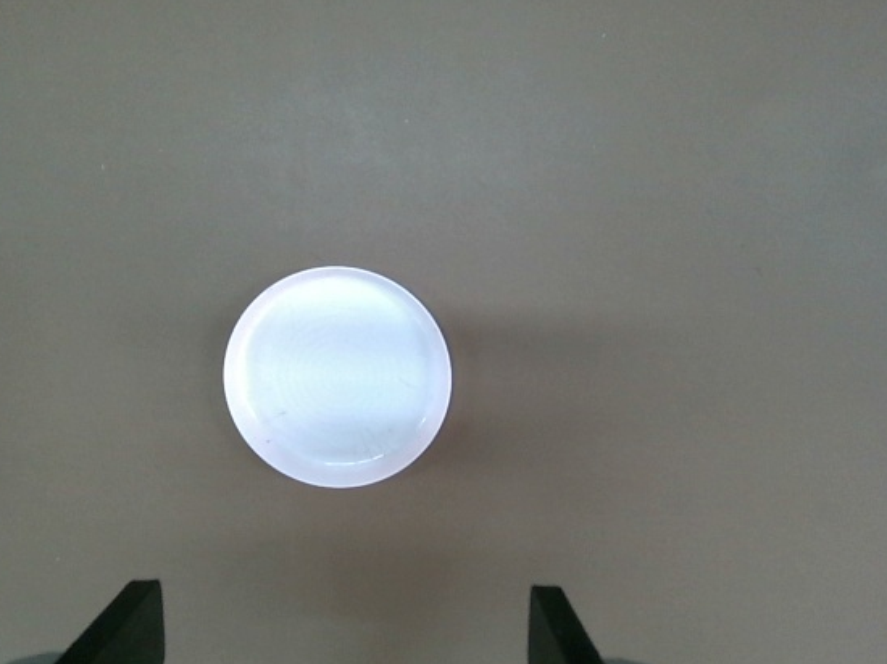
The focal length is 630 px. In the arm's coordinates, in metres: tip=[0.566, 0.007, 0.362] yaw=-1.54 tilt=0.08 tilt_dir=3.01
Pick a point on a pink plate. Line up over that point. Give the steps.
Pink plate: at (337, 376)
Spot straight below the gripper: (380, 359)
Gap right in the image ≈ -0.035 m
Gap up in the image ≈ -0.013 m
Image right, in the arm's axes = (cos(yaw), sin(yaw)) = (cos(-1.54), sin(-1.54)) = (0.031, -1.000)
Image up, in the arm's axes = (-sin(yaw), cos(yaw)) = (1.000, 0.031)
Move = gap right × image right + gap up × image up = -0.035 × (0.031, -1.000) + (-0.013) × (1.000, 0.031) = (-0.014, 0.035) m
New position = tip + move = (0.566, 0.007) + (-0.014, 0.035) = (0.552, 0.042) m
Distance to move = √((-0.014)² + 0.035²) = 0.038 m
Lined up before moving (within 0.02 m)? 0.038 ≥ 0.02, so no
